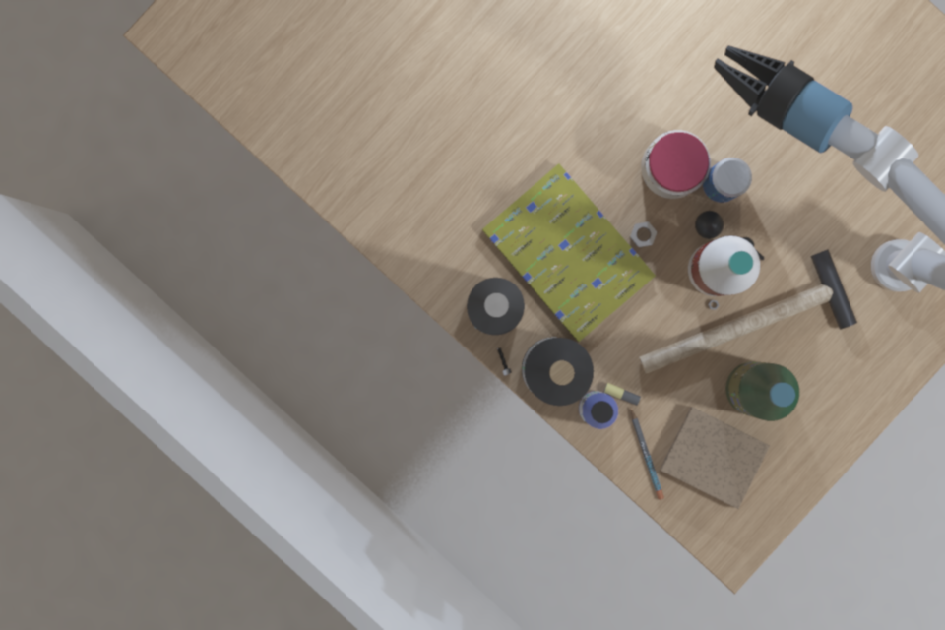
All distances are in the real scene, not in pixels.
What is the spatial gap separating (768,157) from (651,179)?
19.4 centimetres

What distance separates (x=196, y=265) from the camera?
379.4cm

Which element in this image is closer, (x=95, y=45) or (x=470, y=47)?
(x=470, y=47)

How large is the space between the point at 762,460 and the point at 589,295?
1.081 ft

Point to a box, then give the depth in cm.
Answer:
(715, 457), 305.1 cm

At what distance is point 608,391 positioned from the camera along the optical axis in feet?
10.050

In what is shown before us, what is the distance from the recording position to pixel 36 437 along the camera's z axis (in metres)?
3.792

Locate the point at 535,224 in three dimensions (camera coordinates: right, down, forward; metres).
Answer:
(0.087, -0.125, 3.061)

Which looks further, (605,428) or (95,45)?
(95,45)

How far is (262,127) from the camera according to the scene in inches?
121.23

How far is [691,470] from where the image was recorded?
10.010 feet

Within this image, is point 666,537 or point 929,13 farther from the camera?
point 666,537

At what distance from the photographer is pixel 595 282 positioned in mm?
3060

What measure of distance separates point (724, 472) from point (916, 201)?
55.4 cm

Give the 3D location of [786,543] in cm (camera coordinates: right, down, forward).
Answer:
(53.8, 39.3, 379.1)

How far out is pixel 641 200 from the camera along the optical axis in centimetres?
307.9

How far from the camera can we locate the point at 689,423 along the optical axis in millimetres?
3052

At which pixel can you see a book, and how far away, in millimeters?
[568,252], 3061 millimeters

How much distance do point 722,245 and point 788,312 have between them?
0.232 meters
